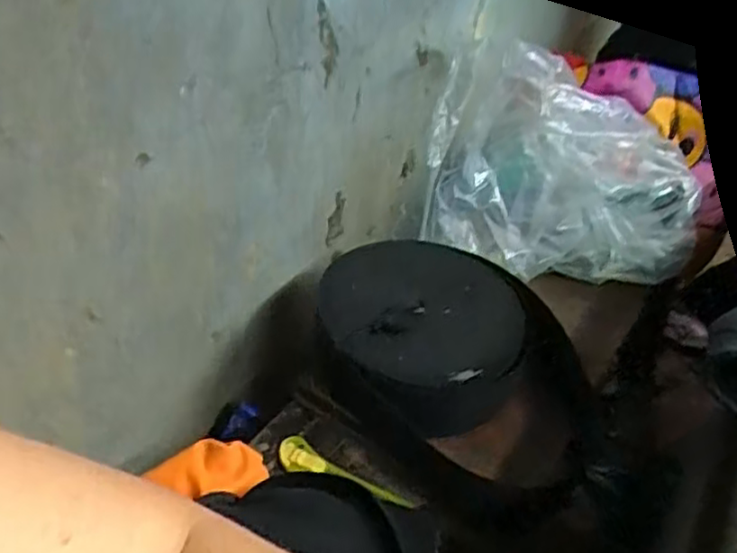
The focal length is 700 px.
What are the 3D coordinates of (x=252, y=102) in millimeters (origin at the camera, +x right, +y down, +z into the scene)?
(-105, -158, 638)

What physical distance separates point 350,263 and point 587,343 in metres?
0.289

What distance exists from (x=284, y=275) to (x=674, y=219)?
0.471 m

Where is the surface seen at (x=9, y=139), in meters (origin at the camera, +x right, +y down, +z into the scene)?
(-0.218, -0.083, 0.426)

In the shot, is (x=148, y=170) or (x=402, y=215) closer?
(x=148, y=170)

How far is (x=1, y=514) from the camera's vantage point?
0.180 meters

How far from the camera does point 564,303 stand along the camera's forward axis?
841 mm

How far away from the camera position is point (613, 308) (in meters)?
0.818

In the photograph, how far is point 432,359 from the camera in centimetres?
67.0

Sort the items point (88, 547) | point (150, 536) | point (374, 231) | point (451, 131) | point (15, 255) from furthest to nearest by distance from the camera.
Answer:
point (374, 231) > point (451, 131) > point (15, 255) > point (150, 536) > point (88, 547)

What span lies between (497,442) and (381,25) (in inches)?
16.96

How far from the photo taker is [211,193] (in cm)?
63.7

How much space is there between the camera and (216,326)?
0.715 metres

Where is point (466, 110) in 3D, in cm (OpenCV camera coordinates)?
(10.6, -18.0, 75.9)

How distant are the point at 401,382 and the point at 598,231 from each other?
0.356 m

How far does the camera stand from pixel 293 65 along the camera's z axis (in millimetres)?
664

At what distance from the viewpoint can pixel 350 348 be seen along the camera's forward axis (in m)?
0.672

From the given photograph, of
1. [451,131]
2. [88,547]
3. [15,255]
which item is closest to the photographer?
[88,547]

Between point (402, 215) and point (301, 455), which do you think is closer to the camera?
point (301, 455)

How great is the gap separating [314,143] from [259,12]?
0.153 meters

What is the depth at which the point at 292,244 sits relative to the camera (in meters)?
0.762

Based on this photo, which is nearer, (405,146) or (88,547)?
(88,547)

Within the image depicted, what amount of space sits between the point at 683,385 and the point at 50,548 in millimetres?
1432
